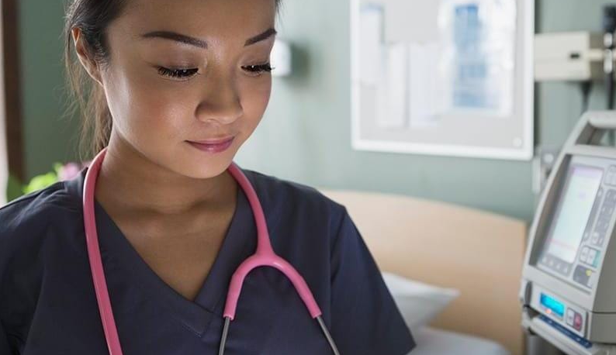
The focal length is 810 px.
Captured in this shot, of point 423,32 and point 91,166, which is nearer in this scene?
point 91,166

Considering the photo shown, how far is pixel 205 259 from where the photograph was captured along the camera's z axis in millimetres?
1028

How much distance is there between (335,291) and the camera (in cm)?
111

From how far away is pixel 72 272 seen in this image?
3.12 ft

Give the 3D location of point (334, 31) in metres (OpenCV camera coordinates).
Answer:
(0.09, -0.47, 2.63)

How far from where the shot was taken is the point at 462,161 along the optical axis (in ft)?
7.41

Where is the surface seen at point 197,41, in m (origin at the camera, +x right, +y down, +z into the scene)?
(-0.12, -0.15, 0.92)

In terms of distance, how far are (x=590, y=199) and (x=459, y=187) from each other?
1143 millimetres

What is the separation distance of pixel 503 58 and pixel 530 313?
1.05 m

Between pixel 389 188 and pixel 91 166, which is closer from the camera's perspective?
pixel 91 166

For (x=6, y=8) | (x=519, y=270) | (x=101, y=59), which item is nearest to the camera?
(x=101, y=59)

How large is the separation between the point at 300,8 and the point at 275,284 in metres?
1.86

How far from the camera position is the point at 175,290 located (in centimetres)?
99

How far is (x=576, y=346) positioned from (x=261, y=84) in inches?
21.6

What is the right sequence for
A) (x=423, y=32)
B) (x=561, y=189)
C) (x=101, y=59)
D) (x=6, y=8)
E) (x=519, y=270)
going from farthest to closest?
(x=6, y=8), (x=423, y=32), (x=519, y=270), (x=561, y=189), (x=101, y=59)

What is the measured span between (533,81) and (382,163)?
606mm

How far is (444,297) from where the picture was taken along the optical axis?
6.52 ft

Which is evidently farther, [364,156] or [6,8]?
[6,8]

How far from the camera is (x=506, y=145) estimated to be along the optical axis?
6.95 ft

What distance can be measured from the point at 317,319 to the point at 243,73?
313 millimetres

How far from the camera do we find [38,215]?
977 mm

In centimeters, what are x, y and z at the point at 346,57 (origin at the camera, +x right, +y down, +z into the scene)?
(12, -38, 259)

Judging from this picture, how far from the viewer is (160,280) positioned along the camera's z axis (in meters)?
0.98
